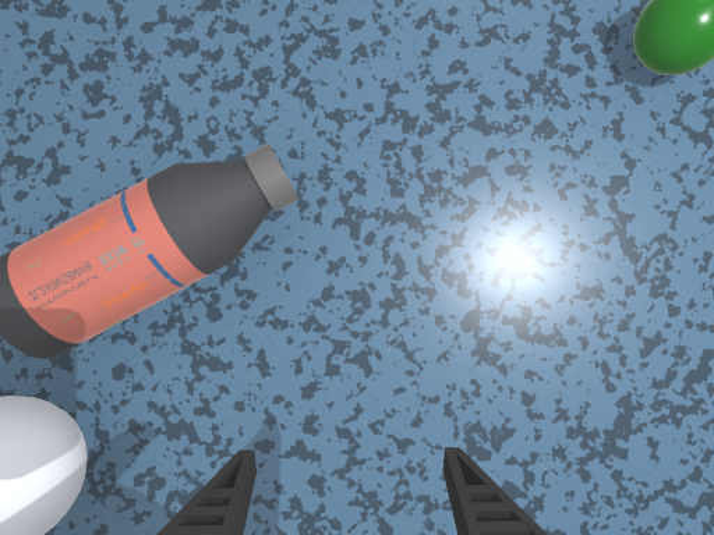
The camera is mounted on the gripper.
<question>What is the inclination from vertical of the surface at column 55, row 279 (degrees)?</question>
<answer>85</answer>
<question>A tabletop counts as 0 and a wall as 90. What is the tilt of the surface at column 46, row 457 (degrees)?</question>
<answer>65</answer>
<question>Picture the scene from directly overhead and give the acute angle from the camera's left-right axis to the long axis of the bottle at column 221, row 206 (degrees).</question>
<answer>29</answer>
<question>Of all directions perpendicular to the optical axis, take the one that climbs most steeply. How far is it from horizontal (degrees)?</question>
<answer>4</answer>
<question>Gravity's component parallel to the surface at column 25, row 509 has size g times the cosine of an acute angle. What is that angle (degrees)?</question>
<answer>39</answer>
